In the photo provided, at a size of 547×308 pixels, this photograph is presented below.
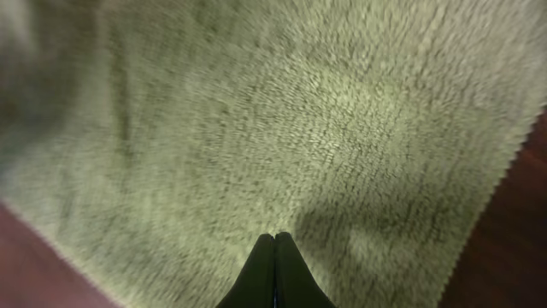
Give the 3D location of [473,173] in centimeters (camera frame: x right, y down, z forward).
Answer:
(6.6, 0.7, 8.9)

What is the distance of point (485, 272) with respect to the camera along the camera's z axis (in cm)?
8.9

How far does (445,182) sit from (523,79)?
3.8 centimetres

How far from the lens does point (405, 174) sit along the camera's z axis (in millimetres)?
96

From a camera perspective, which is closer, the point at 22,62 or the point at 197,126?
the point at 197,126

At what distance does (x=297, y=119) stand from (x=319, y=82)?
16 millimetres

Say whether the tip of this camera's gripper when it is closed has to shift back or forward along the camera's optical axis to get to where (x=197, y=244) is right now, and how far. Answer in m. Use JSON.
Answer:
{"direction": "forward", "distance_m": 0.029}

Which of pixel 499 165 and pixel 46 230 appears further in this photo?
pixel 46 230

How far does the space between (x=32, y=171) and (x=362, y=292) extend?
0.189m

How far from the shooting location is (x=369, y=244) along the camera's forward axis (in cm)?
10.0

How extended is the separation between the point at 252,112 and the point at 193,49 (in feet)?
0.133

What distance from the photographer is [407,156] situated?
9.5 centimetres

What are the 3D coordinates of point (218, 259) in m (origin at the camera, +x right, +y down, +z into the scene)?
(-0.023, 0.047, 0.121)

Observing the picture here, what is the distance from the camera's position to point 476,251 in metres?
0.089

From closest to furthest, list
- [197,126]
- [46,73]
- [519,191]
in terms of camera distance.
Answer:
[519,191], [197,126], [46,73]

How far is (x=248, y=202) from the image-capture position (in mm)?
114

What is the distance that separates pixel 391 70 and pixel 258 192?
6.6 centimetres

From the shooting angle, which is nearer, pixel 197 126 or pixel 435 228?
pixel 435 228

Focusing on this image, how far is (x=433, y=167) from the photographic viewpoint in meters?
0.093

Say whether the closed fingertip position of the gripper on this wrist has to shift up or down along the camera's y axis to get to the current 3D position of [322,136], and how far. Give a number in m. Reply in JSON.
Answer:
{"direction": "up", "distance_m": 0.041}

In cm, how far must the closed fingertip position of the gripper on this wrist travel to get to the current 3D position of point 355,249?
3.2

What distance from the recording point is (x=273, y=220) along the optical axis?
4.35 inches

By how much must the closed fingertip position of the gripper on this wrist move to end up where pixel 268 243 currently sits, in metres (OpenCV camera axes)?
(0.000, -0.007, -0.011)

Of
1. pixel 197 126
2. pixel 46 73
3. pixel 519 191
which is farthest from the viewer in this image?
pixel 46 73

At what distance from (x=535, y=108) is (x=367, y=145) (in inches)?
1.95

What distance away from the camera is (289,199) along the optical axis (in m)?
0.108

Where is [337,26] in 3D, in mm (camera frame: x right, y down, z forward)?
(24, -47, 102)
